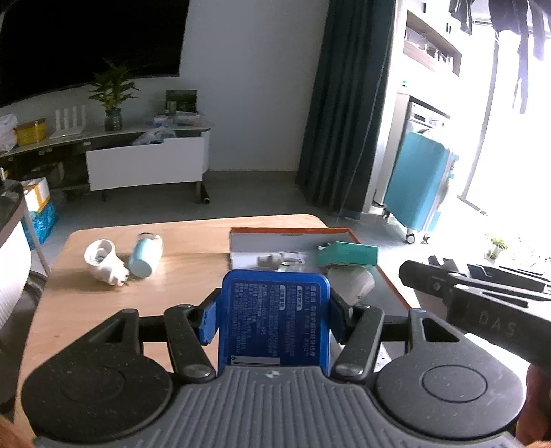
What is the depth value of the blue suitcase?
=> 124.7 cm
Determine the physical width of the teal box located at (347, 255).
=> 3.2 cm
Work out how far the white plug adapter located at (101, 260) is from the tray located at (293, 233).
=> 32.0 cm
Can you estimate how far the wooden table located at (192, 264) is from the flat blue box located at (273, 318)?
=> 31.1 cm
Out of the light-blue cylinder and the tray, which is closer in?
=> the light-blue cylinder
